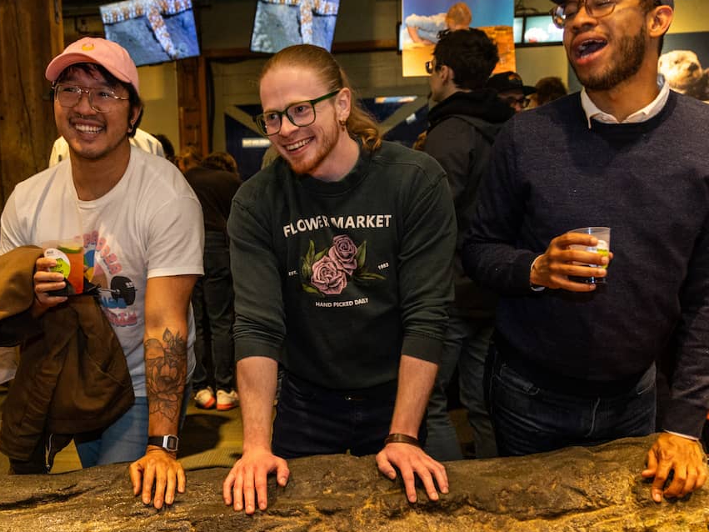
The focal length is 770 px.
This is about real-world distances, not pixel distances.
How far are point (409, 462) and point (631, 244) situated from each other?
78cm

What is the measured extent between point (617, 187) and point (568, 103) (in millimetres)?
290

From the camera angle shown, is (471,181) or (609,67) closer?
(609,67)

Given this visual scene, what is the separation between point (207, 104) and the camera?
38.8 ft

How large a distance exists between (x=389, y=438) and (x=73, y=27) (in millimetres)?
12115

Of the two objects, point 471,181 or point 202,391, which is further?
point 202,391

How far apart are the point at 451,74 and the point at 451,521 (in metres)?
2.13

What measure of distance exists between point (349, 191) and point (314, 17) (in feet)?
21.5

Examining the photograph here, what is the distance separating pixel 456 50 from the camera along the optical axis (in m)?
3.46

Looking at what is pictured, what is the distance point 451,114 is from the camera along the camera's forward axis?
3.47 m

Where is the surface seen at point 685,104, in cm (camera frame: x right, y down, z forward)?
(82, -40, 193)

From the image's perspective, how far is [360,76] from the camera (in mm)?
11858

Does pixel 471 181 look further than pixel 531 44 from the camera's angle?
No

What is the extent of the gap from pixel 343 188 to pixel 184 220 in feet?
1.59

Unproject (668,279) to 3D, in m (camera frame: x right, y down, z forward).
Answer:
(0.78, 0.03, 1.92)

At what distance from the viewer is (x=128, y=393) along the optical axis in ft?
7.51

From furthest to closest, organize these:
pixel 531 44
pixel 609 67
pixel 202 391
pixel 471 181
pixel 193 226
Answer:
1. pixel 531 44
2. pixel 202 391
3. pixel 471 181
4. pixel 193 226
5. pixel 609 67

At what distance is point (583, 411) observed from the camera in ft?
6.99

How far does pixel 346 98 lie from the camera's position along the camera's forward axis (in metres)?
2.11

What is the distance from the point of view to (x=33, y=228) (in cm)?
234

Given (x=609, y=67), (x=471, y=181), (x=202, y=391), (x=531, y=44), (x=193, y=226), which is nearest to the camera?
(x=609, y=67)

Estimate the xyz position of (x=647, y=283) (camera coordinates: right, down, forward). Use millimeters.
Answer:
(721, 44, 1911)

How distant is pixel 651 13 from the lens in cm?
192
